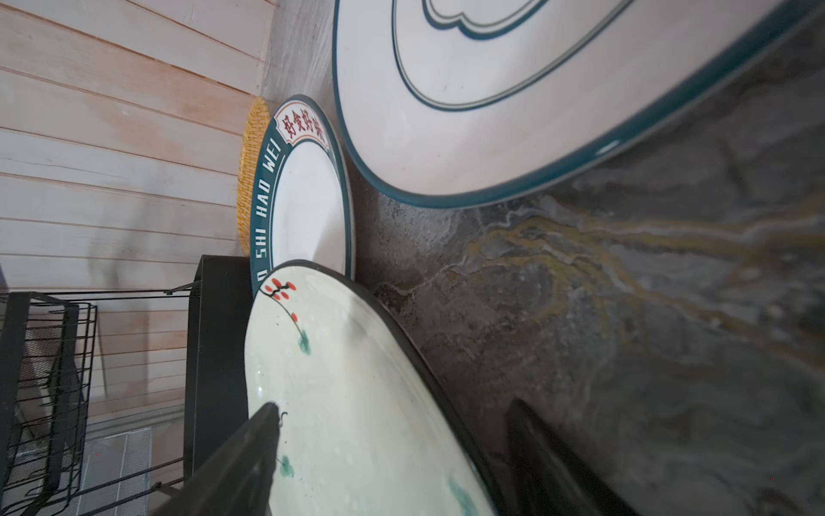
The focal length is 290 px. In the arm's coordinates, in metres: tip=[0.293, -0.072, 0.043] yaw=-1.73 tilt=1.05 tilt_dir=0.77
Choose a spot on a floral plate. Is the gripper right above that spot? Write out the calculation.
Floral plate: pixel (348, 392)
Going straight down, the gripper lands at: (461, 392)
Gap right in the image ≈ -0.041 m
Gap up in the image ≈ -0.006 m
Image right, in the arm's axes = (cos(yaw), sin(yaw)) = (cos(-1.73), sin(-1.73)) = (-0.159, -0.987)
Image up, in the arm's axes = (-sin(yaw), cos(yaw)) = (0.987, -0.159)
Move = gap right × image right + gap up × image up = -0.041 × (-0.159, -0.987) + (-0.006) × (0.987, -0.159) = (0.001, 0.041) m
Goal = tip + move = (0.293, -0.072) + (0.001, 0.041) = (0.294, -0.031) m
Distance to move = √(0.001² + 0.041²) = 0.041 m
Lined up (within 0.02 m)? 0.041 ≥ 0.02, so no
